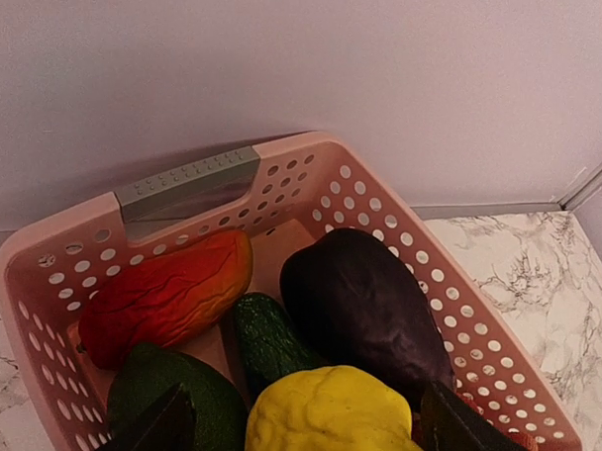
nearer item, the yellow lumpy fruit near 328,414 vs the eggplant near 362,301	yellow lumpy fruit
real distance the dark green fruit near 268,340 to the basket near 476,311 (inches)	4.9
the orange-red fruit near 169,296 range from camera (inches)	6.1
the basket near 476,311 distance to camera (inches)	7.0
farther object (the dark green fruit near 268,340 | pixel 102,184)	pixel 102,184
